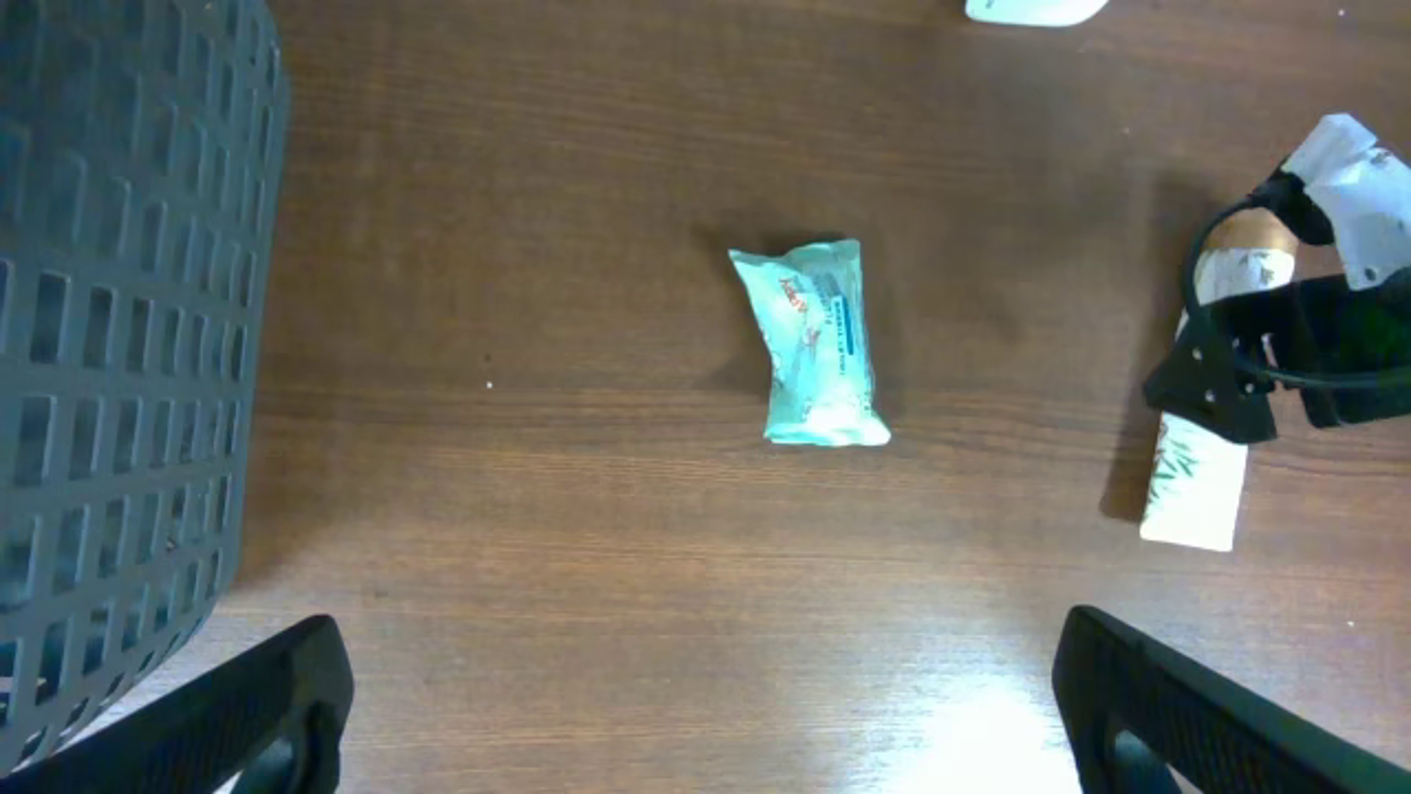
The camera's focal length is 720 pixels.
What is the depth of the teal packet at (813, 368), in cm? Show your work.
Actual size ≈ 11.4 cm
Opposite edges: (794, 250), (827, 446)
Apparent size = √((827 - 794)² + (446 - 250)²) = 199 px
Depth = focal length · actual size / apparent size = 720 · 11.4 / 199 = 41.2 cm
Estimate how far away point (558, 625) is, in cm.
41.4
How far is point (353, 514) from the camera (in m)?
0.402
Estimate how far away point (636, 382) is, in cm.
42.6
